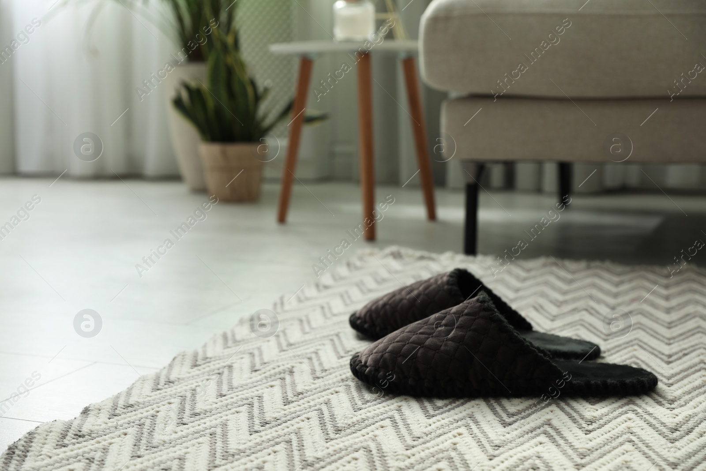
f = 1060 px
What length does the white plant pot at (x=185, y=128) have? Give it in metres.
0.38 m

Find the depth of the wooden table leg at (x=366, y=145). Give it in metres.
2.44 m

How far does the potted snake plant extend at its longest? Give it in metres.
0.50 m

